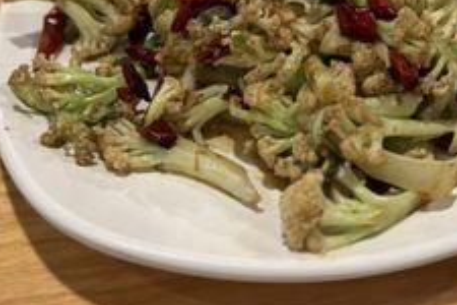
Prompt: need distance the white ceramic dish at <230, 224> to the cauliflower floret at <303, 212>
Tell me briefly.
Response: My estimate is 0.032 metres.

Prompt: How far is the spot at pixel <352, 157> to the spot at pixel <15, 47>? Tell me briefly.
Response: Close to 0.156 metres.

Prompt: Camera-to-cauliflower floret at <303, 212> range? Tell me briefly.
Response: Approximately 0.485 metres.

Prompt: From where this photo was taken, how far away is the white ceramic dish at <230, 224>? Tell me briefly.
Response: Estimated at 0.501 metres.

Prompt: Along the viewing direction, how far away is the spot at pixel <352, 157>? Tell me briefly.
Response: Close to 0.507 metres.

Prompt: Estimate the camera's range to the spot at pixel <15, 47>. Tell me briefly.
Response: Close to 0.567 metres.

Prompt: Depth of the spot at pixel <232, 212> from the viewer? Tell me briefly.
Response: 0.508 metres from the camera.

